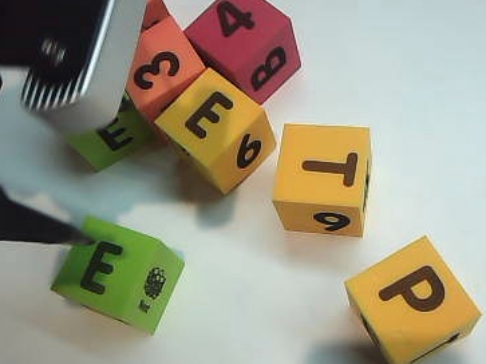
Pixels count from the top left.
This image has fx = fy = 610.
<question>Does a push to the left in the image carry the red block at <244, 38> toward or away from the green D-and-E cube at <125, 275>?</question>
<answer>toward</answer>
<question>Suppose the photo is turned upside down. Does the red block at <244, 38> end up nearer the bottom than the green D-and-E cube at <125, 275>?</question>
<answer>yes</answer>
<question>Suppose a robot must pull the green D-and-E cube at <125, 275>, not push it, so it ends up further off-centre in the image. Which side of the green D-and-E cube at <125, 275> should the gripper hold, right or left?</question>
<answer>left</answer>
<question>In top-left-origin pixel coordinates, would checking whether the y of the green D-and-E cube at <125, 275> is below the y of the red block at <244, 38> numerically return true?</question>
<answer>no</answer>
